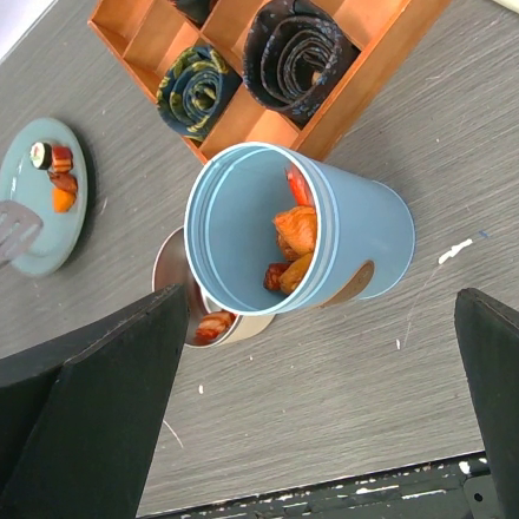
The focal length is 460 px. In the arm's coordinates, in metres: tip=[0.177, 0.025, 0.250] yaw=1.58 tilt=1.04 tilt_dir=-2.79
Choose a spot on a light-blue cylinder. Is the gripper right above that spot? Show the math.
Light-blue cylinder: pixel (365, 224)
Spot straight below the gripper: (478, 282)
Gap right in the image ~ -0.050 m
Gap up in the image ~ 0.038 m
Image right, in the arm's axes = (cos(yaw), sin(yaw)) = (cos(1.58), sin(1.58)) = (-0.009, 1.000)
Image up, in the arm's axes = (-sin(yaw), cos(yaw)) = (-1.000, -0.009)
Move = gap right * image right + gap up * image up = -0.050 * (-0.009, 1.000) + 0.038 * (-1.000, -0.009) = (-0.038, -0.050) m
Goal = tip + move = (0.177, 0.025) + (-0.038, -0.050) = (0.139, -0.025) m
Distance to move = sqrt((-0.038)**2 + (-0.050)**2) = 0.063 m
Lined up (within 0.02 m)? 0.063 >= 0.02, so no
